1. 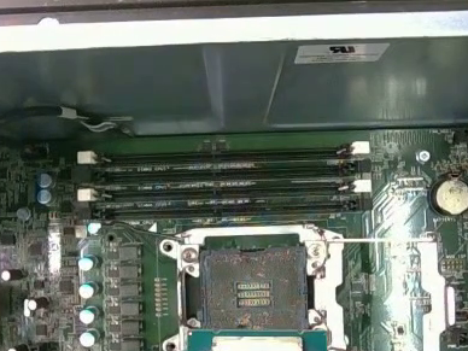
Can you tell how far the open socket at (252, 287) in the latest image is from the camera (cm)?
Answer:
around 26.3 centimetres
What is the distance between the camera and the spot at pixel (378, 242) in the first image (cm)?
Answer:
around 27.0 centimetres
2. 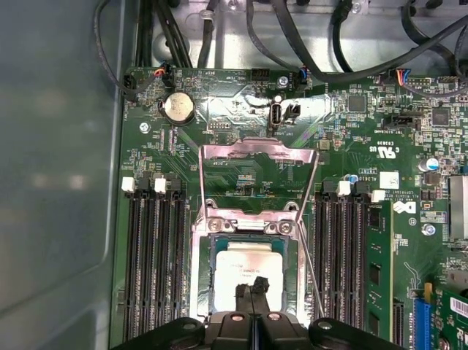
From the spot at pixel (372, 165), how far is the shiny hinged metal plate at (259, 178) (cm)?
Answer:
around 7.8 centimetres
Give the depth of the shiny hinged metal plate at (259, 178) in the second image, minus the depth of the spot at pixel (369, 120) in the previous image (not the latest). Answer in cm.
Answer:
-6.9 centimetres
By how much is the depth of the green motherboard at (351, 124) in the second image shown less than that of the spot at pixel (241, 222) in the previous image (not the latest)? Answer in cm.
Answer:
6.9 centimetres
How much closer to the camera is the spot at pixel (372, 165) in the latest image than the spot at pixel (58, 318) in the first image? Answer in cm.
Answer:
6.4 centimetres
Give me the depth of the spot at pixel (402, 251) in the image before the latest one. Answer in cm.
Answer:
around 26.9 centimetres
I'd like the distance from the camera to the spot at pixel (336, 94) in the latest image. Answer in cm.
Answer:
around 20.3 centimetres
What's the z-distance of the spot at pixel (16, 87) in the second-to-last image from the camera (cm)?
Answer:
around 19.6 centimetres
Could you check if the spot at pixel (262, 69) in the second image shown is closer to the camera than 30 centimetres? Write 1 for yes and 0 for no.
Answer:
1
